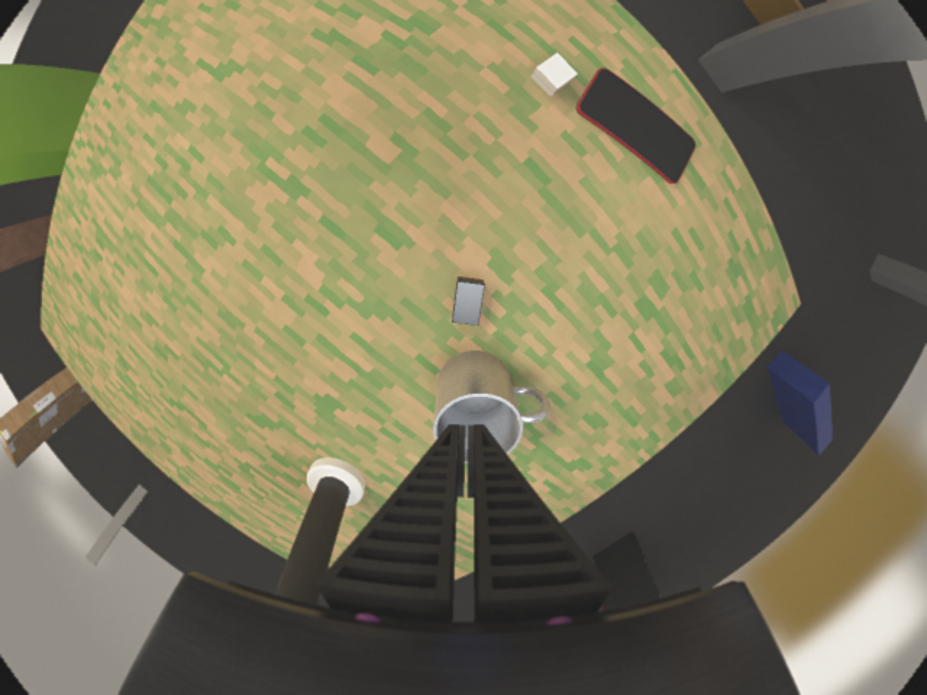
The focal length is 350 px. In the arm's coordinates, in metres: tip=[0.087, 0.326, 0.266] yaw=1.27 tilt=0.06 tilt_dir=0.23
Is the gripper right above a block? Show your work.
Block: pixel (468, 300)
Where the gripper would land: (461, 285)
Gap right in the picture: about 0.008 m
Gap up in the picture: about -0.016 m
Picture right, in the arm's axes = (cos(yaw), sin(yaw)) = (cos(1.27), sin(1.27)) = (0.296, 0.955)
Picture up, in the arm's axes = (-sin(yaw), cos(yaw)) = (-0.955, 0.296)
Move = gap right * picture right + gap up * picture up = 0.008 * (0.296, 0.955) + (-0.016) * (-0.955, 0.296) = (0.018, 0.003) m
Target = tip + move = (0.087, 0.326) + (0.018, 0.003) = (0.105, 0.329) m
Length of the move = sqrt(0.018^2 + 0.003^2) = 0.018 m
Lined up (within 0.02 m)? 0.018 < 0.02, so yes
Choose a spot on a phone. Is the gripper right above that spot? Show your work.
Phone: pixel (636, 125)
Where the gripper would land: (461, 285)
Gap right in the picture: about 0.187 m
Gap up in the picture: about 0.186 m
Picture right, in the arm's axes = (cos(yaw), sin(yaw)) = (cos(1.27), sin(1.27)) = (0.296, 0.955)
Picture up, in the arm's axes = (-sin(yaw), cos(yaw)) = (-0.955, 0.296)
Move = gap right * picture right + gap up * picture up = 0.187 * (0.296, 0.955) + 0.186 * (-0.955, 0.296) = (-0.122, 0.234) m
Target = tip + move = (0.087, 0.326) + (-0.122, 0.234) = (-0.035, 0.560) m
Length of the move = sqrt((-0.122)^2 + 0.234^2) = 0.264 m
Lined up (within 0.02 m)? 0.264 >= 0.02, so no
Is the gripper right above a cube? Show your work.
Cube: pixel (554, 74)
Where the gripper would land: (461, 285)
Gap right in the picture: about 0.088 m
Gap up in the picture: about 0.220 m
Picture right, in the arm's axes = (cos(yaw), sin(yaw)) = (cos(1.27), sin(1.27)) = (0.296, 0.955)
Picture up, in the arm's axes = (-sin(yaw), cos(yaw)) = (-0.955, 0.296)
Move = gap right * picture right + gap up * picture up = 0.088 * (0.296, 0.955) + 0.220 * (-0.955, 0.296) = (-0.184, 0.149) m
Target = tip + move = (0.087, 0.326) + (-0.184, 0.149) = (-0.097, 0.475) m
Length of the move = sqrt((-0.184)^2 + 0.149^2) = 0.237 m
Lined up (within 0.02 m)? 0.237 >= 0.02, so no
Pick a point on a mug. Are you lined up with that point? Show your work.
Mug: pixel (483, 381)
Where the gripper would land: (461, 285)
Gap right in the picture: about 0.022 m
Gap up in the picture: about -0.083 m
Picture right, in the arm's axes = (cos(yaw), sin(yaw)) = (cos(1.27), sin(1.27)) = (0.296, 0.955)
Picture up, in the arm's axes = (-sin(yaw), cos(yaw)) = (-0.955, 0.296)
Move = gap right * picture right + gap up * picture up = 0.022 * (0.296, 0.955) + (-0.083) * (-0.955, 0.296) = (0.086, -0.004) m
Target = tip + move = (0.087, 0.326) + (0.086, -0.004) = (0.173, 0.322) m
Length of the move = sqrt(0.086^2 + (-0.004)^2) = 0.086 m
Lined up (within 0.02 m)? 0.086 >= 0.02, so no
